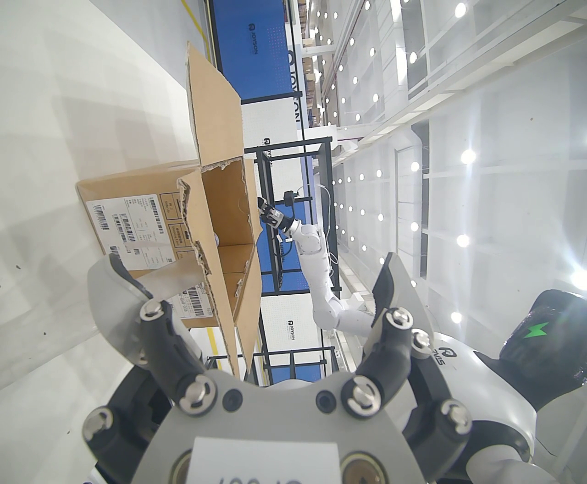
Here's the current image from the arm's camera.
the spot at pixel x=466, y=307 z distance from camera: 4095 mm.
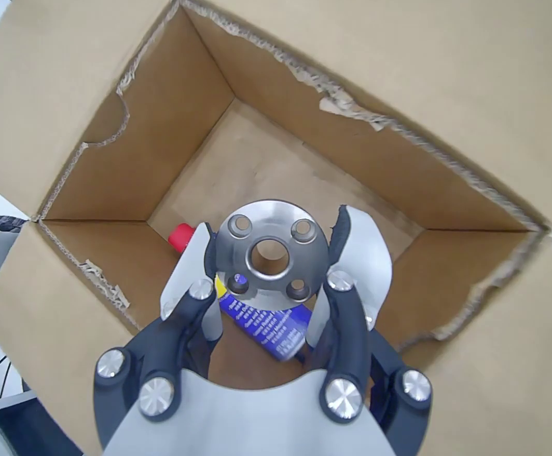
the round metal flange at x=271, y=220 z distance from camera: 108 mm.
